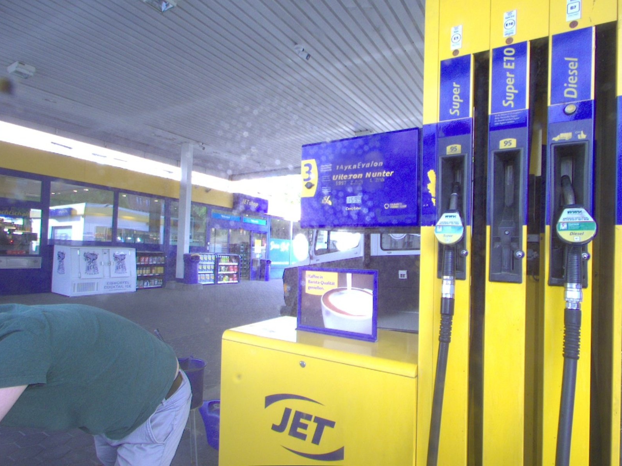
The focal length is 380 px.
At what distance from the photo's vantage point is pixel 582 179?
112 cm

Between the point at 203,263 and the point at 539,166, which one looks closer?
the point at 539,166

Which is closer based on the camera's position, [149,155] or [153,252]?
[153,252]

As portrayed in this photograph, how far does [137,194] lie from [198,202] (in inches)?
99.2

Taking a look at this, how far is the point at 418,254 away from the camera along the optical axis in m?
1.45

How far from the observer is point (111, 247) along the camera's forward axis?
10089 millimetres

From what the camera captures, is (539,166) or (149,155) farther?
(149,155)

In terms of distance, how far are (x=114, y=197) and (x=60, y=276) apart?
4369 mm

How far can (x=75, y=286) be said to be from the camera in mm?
9156

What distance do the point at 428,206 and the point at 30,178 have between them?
35.6 ft

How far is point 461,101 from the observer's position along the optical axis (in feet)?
4.59

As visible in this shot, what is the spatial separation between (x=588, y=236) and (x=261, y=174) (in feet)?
52.8

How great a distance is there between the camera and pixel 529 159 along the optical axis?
1293 millimetres

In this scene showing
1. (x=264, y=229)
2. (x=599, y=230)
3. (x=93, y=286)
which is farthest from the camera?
(x=264, y=229)

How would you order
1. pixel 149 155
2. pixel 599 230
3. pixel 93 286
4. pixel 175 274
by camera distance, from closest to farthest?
pixel 599 230
pixel 93 286
pixel 175 274
pixel 149 155

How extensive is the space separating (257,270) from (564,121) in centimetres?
1604

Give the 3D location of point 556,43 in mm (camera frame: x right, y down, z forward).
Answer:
(661, -493, 1070)

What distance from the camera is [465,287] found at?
4902 mm

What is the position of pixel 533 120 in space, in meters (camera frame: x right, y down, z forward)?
(0.73, -0.35, 1.29)

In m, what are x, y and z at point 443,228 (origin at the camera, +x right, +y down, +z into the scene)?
(0.45, -0.02, 1.32)

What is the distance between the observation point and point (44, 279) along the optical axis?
9.41 metres

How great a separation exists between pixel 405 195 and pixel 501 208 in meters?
0.50

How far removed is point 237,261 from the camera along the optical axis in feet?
49.2
